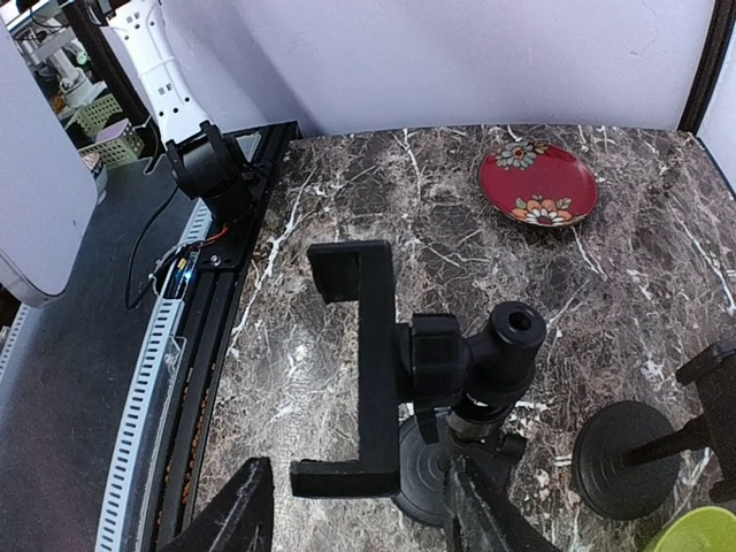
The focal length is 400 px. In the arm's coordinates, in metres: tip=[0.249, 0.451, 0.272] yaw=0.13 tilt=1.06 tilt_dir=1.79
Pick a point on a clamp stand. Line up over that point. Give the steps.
Clamp stand: at (627, 451)
Going straight down, the gripper lands at: (358, 477)
Offset right in the picture ≈ 0.200 m
Offset up in the picture ≈ 0.015 m
Picture right, in the arm's axes = (cos(yaw), sin(yaw)) = (cos(0.13), sin(0.13)) = (0.992, 0.130)
Picture up, in the arm's axes = (-sin(yaw), cos(yaw)) = (-0.130, 0.992)
Move = offset right × picture right + offset up × picture up = 0.200 × (0.992, 0.130) + 0.015 × (-0.130, 0.992) = (0.196, 0.041) m
Goal = tip + move = (0.249, 0.451) + (0.196, 0.041) = (0.445, 0.492) m
Length of the move = √(0.196² + 0.041²) = 0.200 m
Already lined up (within 0.02 m)? 0.200 ≥ 0.02, so no
